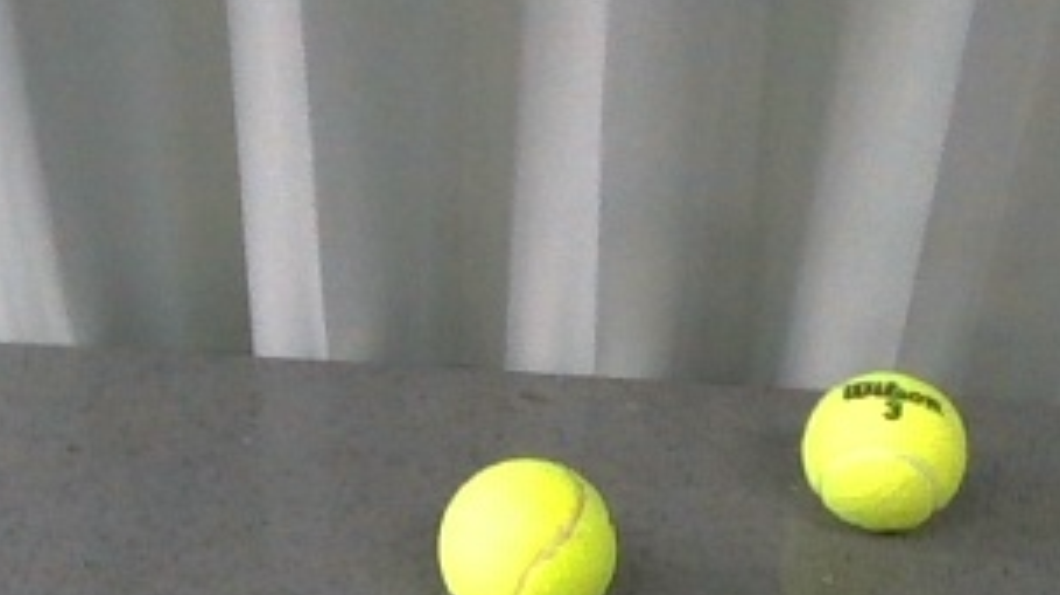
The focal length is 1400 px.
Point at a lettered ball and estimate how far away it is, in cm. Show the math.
Position in the image: (883, 442)
Opposite edges: (802, 451), (967, 451)
Size in pixels = 967 − 802 = 165 px
Real size ≈ 6.8 cm
Depth = focal length × real size ÷ size in pixels = 1400 × 6.8 ÷ 165 = 57.7 cm
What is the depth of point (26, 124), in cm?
65.3
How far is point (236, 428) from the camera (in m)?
0.661
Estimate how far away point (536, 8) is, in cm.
62.5
